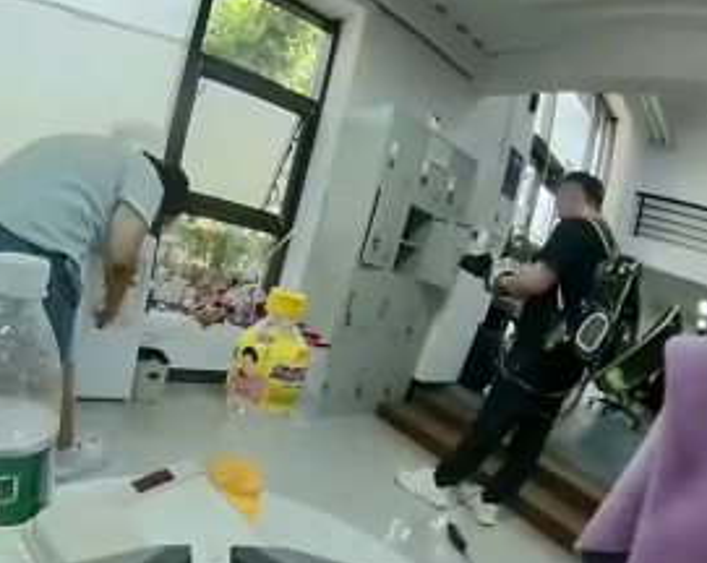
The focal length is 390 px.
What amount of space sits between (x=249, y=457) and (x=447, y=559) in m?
1.562

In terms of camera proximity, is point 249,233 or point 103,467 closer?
point 103,467

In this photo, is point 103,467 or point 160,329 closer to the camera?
point 103,467

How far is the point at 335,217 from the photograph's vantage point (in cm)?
245.7

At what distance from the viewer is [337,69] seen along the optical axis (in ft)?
8.772

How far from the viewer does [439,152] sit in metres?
2.597

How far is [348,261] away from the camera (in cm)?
232.9

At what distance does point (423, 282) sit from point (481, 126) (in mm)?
1711

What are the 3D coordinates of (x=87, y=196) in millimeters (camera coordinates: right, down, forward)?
(-696, -261, 905)

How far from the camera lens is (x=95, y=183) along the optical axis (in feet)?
3.032

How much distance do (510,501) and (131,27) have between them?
133.17 inches

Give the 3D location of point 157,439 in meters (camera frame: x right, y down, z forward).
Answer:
(-0.818, 0.683, 1.455)

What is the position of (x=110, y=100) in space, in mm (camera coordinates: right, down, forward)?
(-1269, -1093, 1877)

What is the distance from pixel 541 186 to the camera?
5.105 m

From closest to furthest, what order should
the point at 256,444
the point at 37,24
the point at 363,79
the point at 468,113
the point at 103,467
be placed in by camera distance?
the point at 256,444, the point at 103,467, the point at 37,24, the point at 363,79, the point at 468,113

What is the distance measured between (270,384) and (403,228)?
2250 millimetres

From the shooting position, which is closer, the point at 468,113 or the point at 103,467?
the point at 103,467

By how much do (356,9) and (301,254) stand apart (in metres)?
1.714

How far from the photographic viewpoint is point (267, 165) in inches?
104.09

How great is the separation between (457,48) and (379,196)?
1715mm

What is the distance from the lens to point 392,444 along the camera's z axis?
2348mm

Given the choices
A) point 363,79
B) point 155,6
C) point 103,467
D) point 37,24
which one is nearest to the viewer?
point 103,467

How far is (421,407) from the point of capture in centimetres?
284.2
